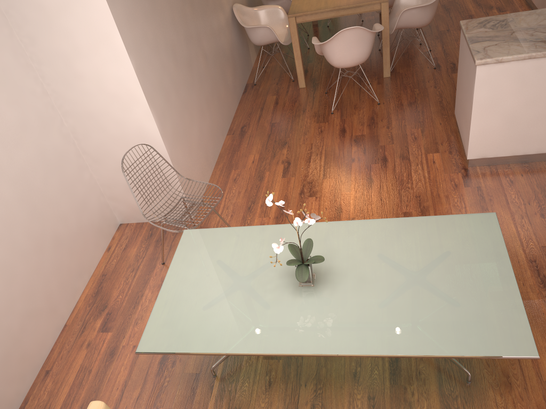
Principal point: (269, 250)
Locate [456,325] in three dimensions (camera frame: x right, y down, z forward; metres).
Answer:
(0.85, 0.34, 2.15)

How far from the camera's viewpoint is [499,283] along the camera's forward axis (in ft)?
7.43

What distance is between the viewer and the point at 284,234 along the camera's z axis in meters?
2.83

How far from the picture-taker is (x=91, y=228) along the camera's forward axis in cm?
381

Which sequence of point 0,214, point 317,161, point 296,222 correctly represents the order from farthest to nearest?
point 317,161 → point 0,214 → point 296,222

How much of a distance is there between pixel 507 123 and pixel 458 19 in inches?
127

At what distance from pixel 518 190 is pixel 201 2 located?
327cm

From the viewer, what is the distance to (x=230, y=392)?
2766mm

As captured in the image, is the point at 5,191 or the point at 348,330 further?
the point at 5,191

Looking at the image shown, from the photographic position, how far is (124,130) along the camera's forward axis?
3.51m

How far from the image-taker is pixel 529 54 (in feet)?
10.3

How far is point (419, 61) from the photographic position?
17.6 ft

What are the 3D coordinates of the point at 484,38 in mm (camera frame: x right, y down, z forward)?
(1564, -1540, 3423)

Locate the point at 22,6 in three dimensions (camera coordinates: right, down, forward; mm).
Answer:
(-1554, -1536, 2958)

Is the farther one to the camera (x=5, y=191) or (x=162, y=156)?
(x=162, y=156)

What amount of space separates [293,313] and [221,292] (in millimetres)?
449

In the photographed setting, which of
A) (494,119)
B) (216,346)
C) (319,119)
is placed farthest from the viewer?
(319,119)

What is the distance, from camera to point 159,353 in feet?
7.78

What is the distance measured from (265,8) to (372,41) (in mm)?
1768

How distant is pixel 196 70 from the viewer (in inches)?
167

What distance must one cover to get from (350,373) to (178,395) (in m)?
1.03

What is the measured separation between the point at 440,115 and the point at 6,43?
11.8 feet

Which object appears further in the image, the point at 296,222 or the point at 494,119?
the point at 494,119
